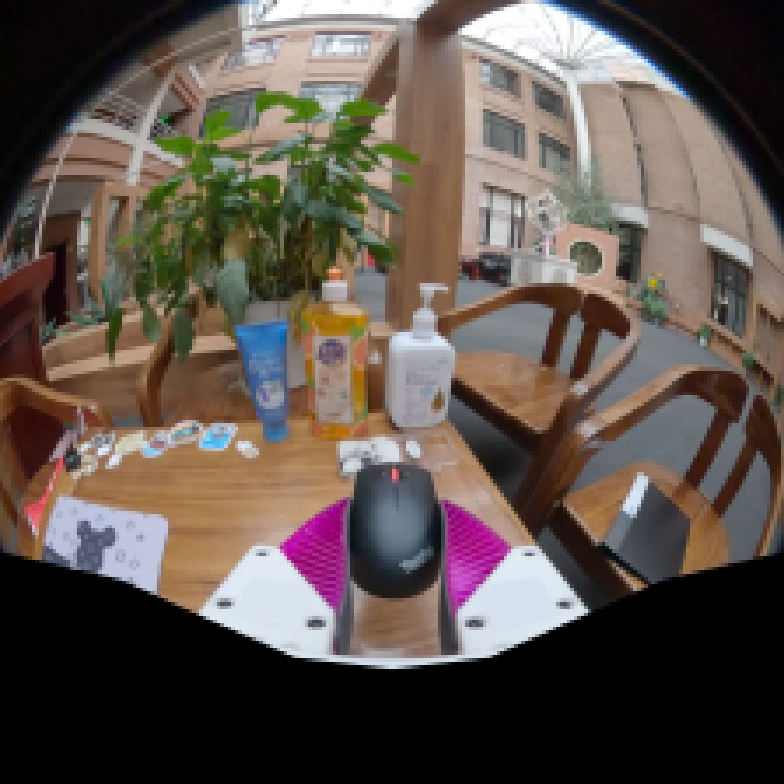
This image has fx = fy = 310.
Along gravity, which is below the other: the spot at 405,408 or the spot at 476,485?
The spot at 476,485.
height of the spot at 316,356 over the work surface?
0.118 m.
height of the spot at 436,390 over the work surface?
0.062 m.
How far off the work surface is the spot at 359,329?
0.150 m.
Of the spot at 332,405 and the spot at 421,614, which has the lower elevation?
The spot at 421,614.
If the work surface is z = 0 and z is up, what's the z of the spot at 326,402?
0.056 m.
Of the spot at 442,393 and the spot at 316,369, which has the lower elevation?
The spot at 442,393.
